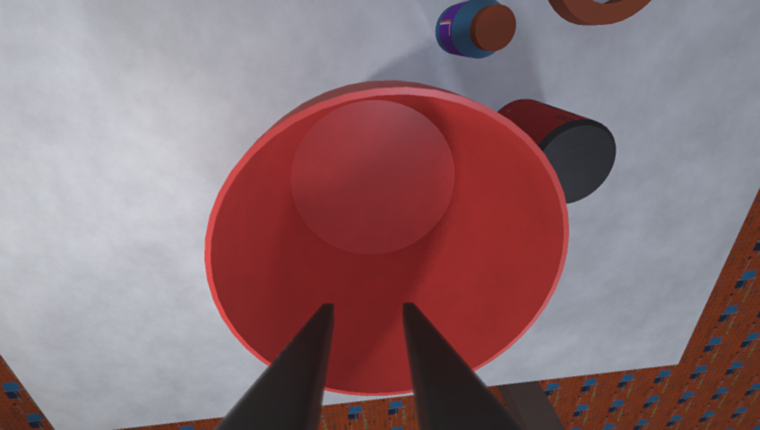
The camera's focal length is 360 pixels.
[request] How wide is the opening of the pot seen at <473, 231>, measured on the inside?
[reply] around 23.9cm
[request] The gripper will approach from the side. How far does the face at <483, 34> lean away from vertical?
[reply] around 90°
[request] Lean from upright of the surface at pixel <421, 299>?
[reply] around 10°
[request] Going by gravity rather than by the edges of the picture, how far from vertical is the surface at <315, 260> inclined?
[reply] around 16°
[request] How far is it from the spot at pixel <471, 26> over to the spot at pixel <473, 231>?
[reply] around 19.5cm
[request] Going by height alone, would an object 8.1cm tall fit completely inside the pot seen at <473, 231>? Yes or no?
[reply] yes
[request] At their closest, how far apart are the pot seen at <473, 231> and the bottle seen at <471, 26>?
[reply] around 3.8cm
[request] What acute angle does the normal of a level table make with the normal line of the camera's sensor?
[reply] around 27°
